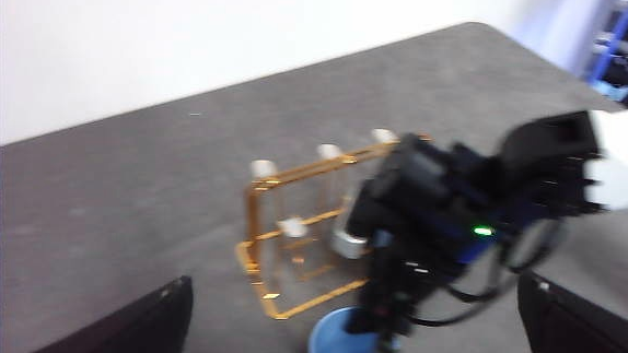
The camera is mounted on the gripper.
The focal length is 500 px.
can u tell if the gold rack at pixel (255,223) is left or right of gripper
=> The answer is left.
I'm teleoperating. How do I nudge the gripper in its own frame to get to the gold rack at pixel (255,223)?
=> It's 4.4 inches to the left, 6.2 inches down and 15.4 inches forward in the gripper's frame.
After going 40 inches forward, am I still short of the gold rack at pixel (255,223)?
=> no
